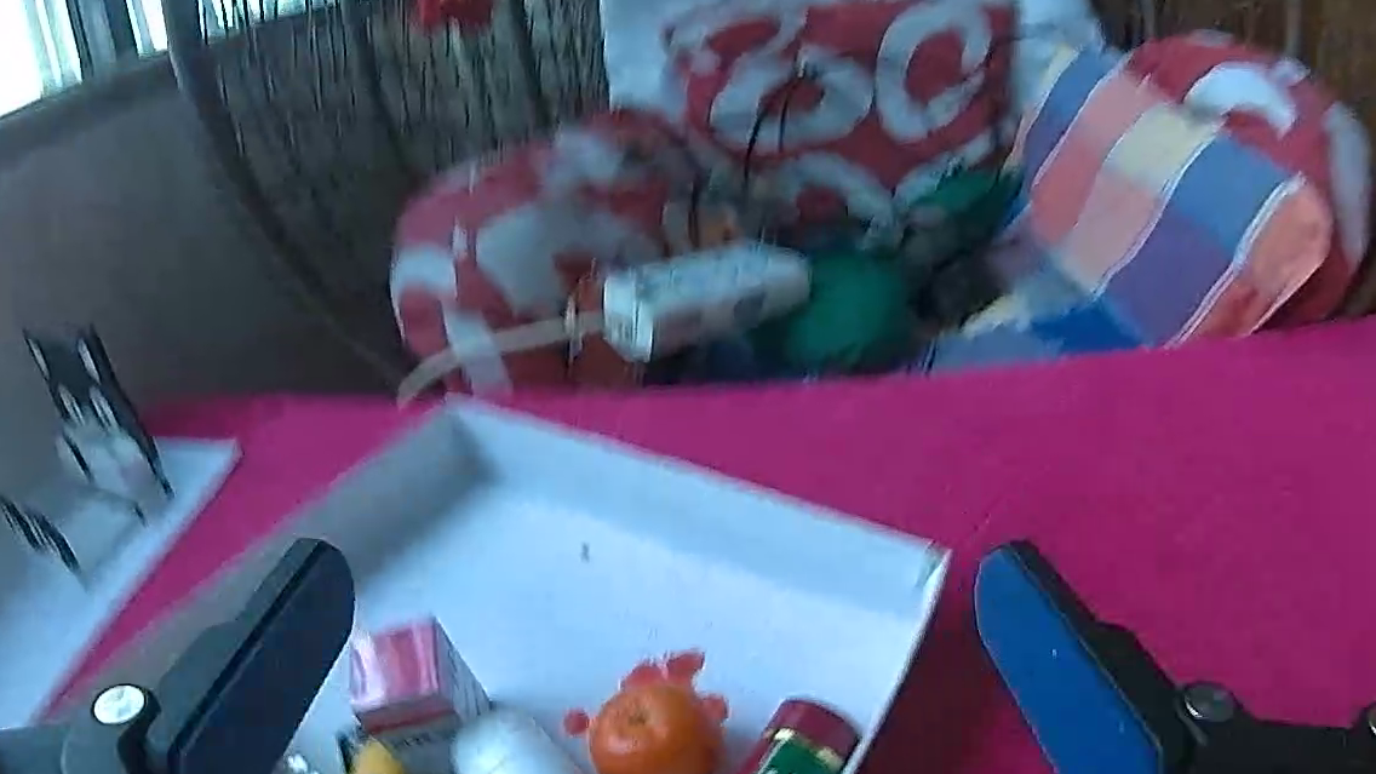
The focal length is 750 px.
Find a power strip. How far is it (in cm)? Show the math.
Location: (709, 294)
Endpoints: (602, 324), (810, 271)
Span in pixels = √((810 − 602)² + (324 − 271)²) = 215 px
True span ≈ 13.9 cm
Depth = focal length × true span / span in pixels = 750 × 13.9 / 215 = 48.5 cm
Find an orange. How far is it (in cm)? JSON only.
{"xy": [654, 743], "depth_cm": 19.7}
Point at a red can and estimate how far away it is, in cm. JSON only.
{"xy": [793, 755], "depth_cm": 18.5}
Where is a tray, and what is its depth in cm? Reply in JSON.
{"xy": [672, 537], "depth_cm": 30.2}
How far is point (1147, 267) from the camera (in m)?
0.39
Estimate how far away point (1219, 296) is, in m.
0.34
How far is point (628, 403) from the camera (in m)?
0.41
